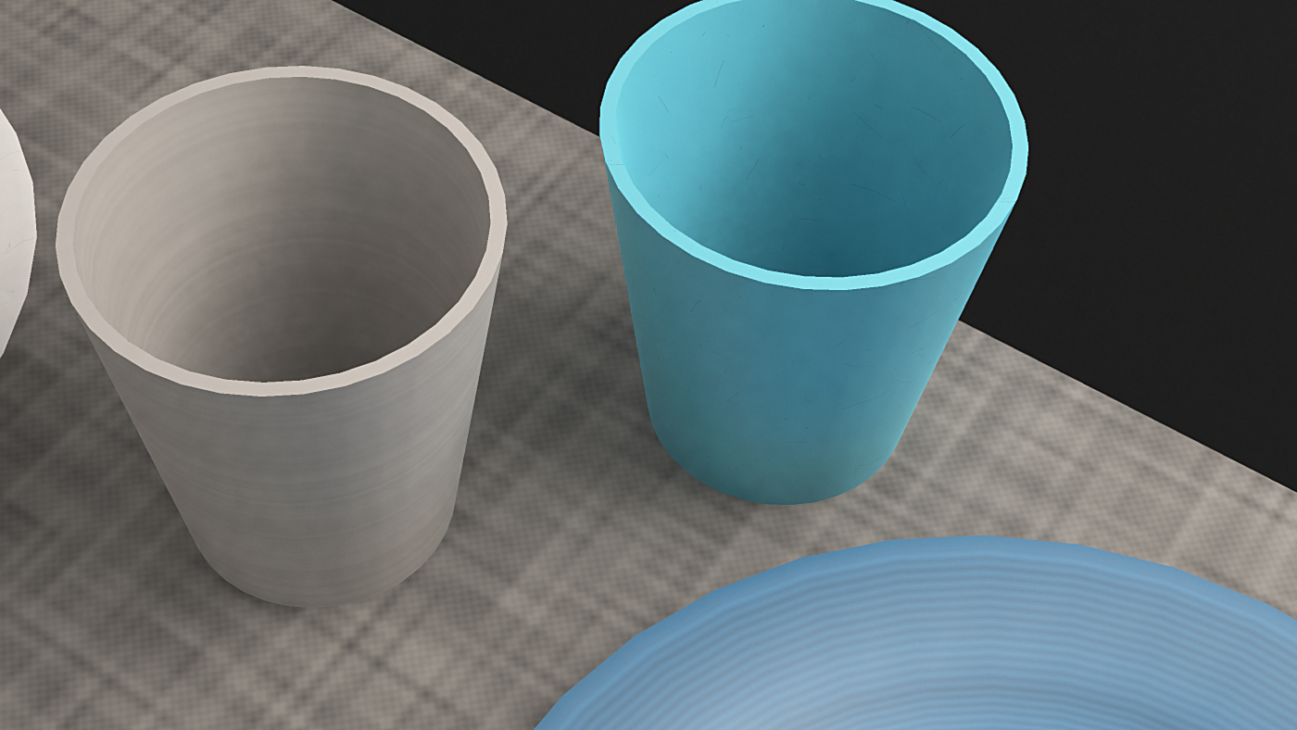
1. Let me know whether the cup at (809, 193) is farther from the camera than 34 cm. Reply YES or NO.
YES
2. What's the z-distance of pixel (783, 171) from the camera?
45.9 cm
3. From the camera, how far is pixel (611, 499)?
45.2 cm
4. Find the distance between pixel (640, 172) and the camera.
43.1 cm
